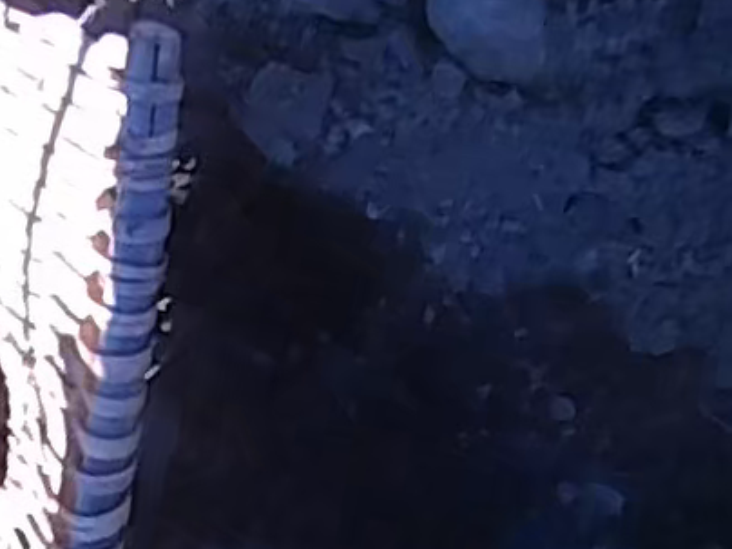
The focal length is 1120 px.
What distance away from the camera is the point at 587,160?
0.352 metres

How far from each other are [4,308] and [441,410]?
17.2 centimetres

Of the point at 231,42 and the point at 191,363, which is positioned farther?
the point at 191,363

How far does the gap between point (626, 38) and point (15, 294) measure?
0.219m

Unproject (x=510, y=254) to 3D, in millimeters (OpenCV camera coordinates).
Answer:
(48, -7, 369)

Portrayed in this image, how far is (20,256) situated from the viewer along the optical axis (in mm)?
381

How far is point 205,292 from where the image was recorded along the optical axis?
1.441ft

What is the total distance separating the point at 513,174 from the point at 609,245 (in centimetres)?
4.1

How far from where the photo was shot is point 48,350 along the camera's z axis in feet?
1.246

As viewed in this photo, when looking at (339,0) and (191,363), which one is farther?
(191,363)

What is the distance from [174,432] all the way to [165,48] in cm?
17.7

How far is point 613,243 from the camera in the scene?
36.5 cm

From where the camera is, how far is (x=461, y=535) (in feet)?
1.479

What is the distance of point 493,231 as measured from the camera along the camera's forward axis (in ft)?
1.198

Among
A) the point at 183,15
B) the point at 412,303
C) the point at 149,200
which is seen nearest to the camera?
the point at 149,200

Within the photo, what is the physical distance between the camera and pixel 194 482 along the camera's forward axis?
0.451 meters

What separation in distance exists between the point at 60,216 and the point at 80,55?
0.054 metres

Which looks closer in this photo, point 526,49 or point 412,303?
point 526,49

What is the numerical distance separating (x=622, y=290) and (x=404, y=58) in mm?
106

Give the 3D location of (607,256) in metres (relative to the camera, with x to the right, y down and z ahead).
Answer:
(0.079, -0.006, 0.366)

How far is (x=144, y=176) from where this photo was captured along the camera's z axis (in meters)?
0.326

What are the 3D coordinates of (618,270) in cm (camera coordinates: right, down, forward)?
(8.4, -0.1, 36.9)

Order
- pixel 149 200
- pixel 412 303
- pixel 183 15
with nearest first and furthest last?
pixel 149 200
pixel 183 15
pixel 412 303
